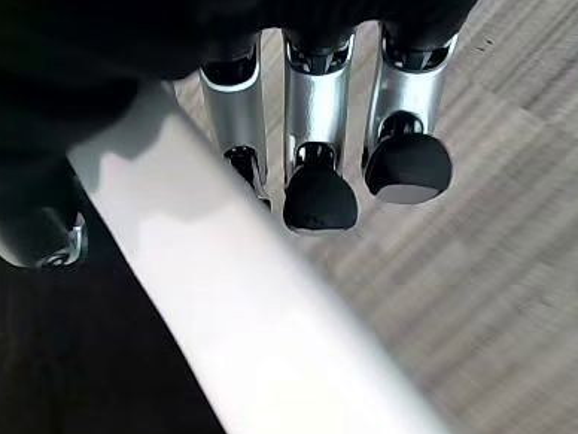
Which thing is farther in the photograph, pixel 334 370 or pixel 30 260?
pixel 30 260

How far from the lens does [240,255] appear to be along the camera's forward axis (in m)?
0.07

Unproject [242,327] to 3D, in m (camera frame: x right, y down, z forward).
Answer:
(-0.006, 0.015, 0.061)

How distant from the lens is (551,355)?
633 mm

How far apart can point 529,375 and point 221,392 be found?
2.284 feet

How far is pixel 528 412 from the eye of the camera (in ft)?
2.04

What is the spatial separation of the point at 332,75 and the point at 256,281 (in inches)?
2.98

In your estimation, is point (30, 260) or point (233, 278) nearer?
point (233, 278)

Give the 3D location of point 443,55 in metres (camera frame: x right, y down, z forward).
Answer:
(0.035, -0.036, 0.116)

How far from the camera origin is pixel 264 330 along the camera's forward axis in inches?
2.35

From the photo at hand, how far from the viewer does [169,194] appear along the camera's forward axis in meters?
0.07

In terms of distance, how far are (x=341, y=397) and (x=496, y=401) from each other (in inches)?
27.59

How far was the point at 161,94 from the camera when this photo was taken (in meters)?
0.08

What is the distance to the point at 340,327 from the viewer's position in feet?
0.20

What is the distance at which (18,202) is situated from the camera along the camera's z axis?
7.4 cm

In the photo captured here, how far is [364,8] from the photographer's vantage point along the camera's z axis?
7.8 centimetres

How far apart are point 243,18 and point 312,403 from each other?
52 mm

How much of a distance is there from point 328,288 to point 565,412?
684mm

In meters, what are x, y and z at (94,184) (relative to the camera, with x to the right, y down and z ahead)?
(-0.031, -0.005, 0.075)

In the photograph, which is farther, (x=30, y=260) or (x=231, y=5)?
(x=30, y=260)
